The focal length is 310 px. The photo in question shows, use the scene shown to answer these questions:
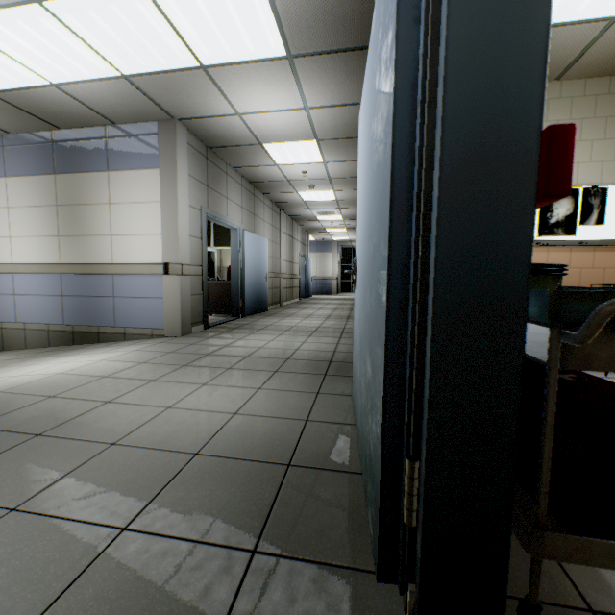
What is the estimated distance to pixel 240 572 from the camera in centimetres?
97

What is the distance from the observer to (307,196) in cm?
878

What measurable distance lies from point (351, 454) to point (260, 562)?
74 centimetres

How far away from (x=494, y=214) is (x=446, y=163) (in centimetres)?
15

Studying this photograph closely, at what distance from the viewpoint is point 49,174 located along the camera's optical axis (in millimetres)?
5090

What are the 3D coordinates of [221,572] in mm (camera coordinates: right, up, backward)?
(-271, -835, -970)

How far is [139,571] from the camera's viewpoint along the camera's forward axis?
0.97 m

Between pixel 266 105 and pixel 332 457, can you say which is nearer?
pixel 332 457

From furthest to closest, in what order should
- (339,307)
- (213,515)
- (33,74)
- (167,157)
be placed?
(339,307) → (167,157) → (33,74) → (213,515)

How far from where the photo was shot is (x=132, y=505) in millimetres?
1247

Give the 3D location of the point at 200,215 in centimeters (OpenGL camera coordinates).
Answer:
(-187, 161, -538)

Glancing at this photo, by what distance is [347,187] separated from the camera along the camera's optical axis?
312 inches

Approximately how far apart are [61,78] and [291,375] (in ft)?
14.6

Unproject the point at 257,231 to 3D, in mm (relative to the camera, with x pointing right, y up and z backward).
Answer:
(-1351, 2046, -8234)

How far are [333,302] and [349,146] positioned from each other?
25.9 feet

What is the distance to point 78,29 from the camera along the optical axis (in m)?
2.95

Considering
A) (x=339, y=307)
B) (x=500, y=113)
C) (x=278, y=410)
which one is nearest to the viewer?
(x=500, y=113)

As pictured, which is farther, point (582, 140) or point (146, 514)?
point (582, 140)

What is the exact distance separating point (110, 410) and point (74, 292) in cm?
412

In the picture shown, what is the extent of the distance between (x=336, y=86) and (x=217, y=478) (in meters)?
4.29

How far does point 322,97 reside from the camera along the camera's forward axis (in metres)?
4.01

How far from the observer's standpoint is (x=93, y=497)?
129 cm
